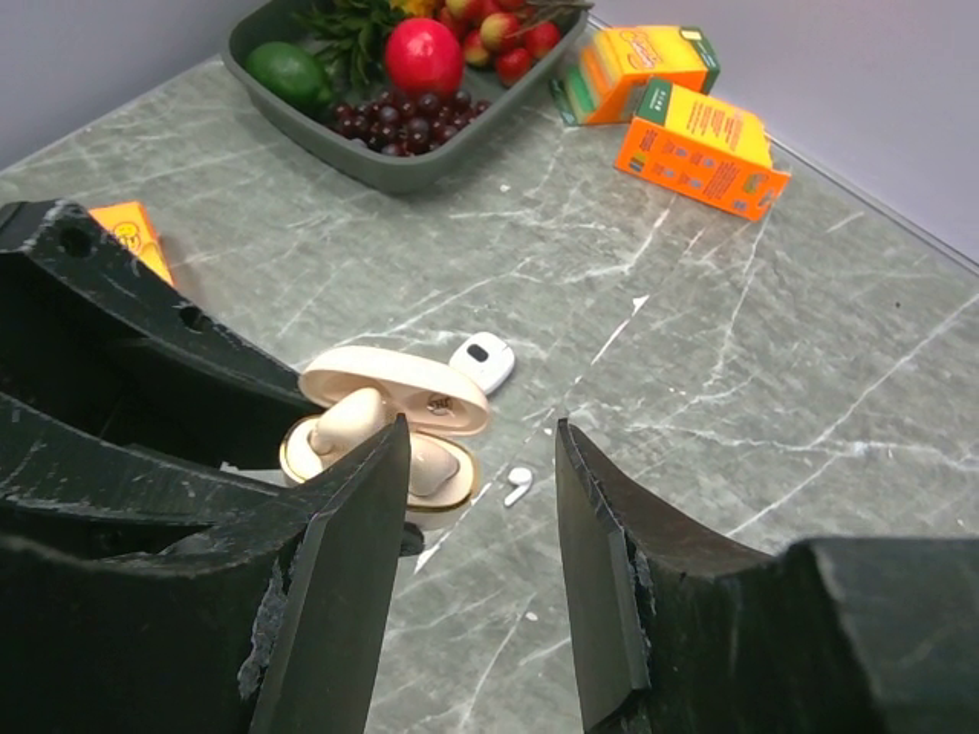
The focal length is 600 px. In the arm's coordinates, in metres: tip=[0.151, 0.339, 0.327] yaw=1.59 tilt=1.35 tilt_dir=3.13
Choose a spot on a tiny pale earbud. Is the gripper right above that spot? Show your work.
Tiny pale earbud: at (355, 419)
Where the gripper would land: (472, 467)
Offset right in the image: about -0.032 m
Offset up in the image: about 0.007 m
Image right, in the arm's axes = (cos(yaw), sin(yaw)) = (cos(1.59), sin(1.59)) = (-0.019, 1.000)
Image up, in the arm's axes = (-sin(yaw), cos(yaw)) = (-1.000, -0.019)
Move = offset right * image right + offset up * image up = -0.032 * (-0.019, 1.000) + 0.007 * (-1.000, -0.019) = (-0.006, -0.032) m
Target = tip + move = (0.151, 0.339) + (-0.006, -0.032) = (0.145, 0.307) m
Length of the move = sqrt((-0.006)^2 + (-0.032)^2) = 0.033 m
Lined up (within 0.02 m)? 0.033 >= 0.02, so no
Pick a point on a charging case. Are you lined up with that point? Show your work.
Charging case: at (439, 401)
Where the gripper would land: (472, 467)
Offset right in the image: about -0.011 m
Offset up in the image: about 0.016 m
Image right, in the arm's axes = (cos(yaw), sin(yaw)) = (cos(1.59), sin(1.59)) = (-0.019, 1.000)
Image up, in the arm's axes = (-sin(yaw), cos(yaw)) = (-1.000, -0.019)
Move = offset right * image right + offset up * image up = -0.011 * (-0.019, 1.000) + 0.016 * (-1.000, -0.019) = (-0.016, -0.011) m
Target = tip + move = (0.151, 0.339) + (-0.016, -0.011) = (0.135, 0.328) m
Length of the move = sqrt((-0.016)^2 + (-0.011)^2) = 0.019 m
Lined up (within 0.02 m)? 0.019 < 0.02, so yes
